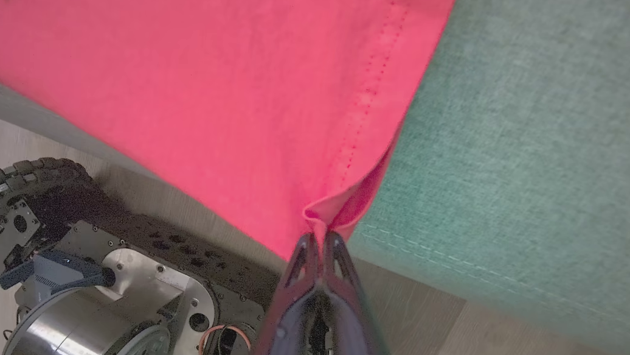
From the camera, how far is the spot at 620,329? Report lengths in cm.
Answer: About 10.2 cm
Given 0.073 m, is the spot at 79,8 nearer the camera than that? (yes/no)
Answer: No
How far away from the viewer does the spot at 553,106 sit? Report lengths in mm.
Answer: About 91 mm
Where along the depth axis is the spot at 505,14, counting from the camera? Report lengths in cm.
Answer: About 8.8 cm
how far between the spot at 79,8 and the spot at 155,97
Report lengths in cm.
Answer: About 4.6 cm
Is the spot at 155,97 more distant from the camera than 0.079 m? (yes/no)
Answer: Yes
